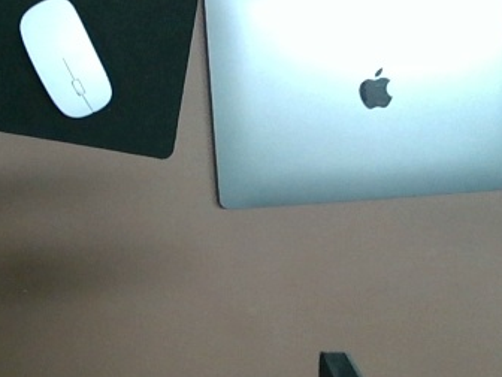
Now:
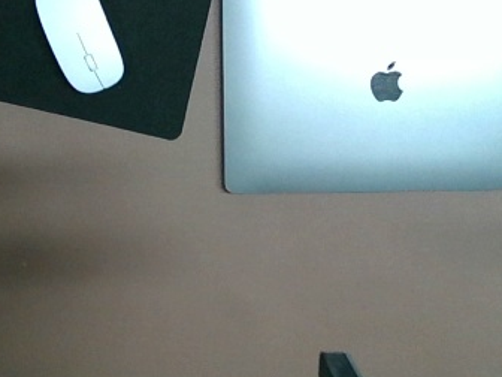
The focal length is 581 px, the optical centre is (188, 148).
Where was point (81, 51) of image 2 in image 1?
[68, 76]
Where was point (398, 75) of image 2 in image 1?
[386, 81]
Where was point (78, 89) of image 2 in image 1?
[67, 113]
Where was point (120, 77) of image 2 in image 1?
[108, 99]
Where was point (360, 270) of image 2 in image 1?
[361, 278]
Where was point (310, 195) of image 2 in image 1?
[305, 206]
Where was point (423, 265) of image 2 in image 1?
[424, 270]
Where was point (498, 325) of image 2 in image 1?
out of view
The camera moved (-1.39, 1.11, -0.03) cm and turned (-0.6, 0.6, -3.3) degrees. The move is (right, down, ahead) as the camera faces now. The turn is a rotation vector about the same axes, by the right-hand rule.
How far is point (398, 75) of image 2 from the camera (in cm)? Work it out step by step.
Match in image 1: (386, 81)
Lens distortion: small
With the camera's turn undone = (386, 81) rotated by (0.6, -0.6, 3.3) degrees = (383, 86)
Shift in x = 383 - 398 = -15 px
Pixels from centre = 383 - 188 = 195 px
Depth = (focal length * move right - pixels from centre * move ahead) / shift = (581 * (-1.39) - 195 * (-0.03)) / (-15) = (-807.59 - (-5.85)) / (-15) = -801.74 / (-15) = 53.4 cm
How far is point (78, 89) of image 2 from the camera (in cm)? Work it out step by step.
Match in image 1: (67, 113)
Lens distortion: small
With the camera's turn undone = (67, 113) rotated by (0.6, -0.6, 3.3) degrees = (63, 100)
Shift in x = 63 - 78 = -15 px
Pixels from centre = 63 - 188 = -125 px
Depth = (focal length * move right - pixels from centre * move ahead) / shift = (581 * (-1.39) - (-125) * (-0.03)) / (-15) = (-807.59 - 3.75) / (-15) = -811.34 / (-15) = 54.1 cm
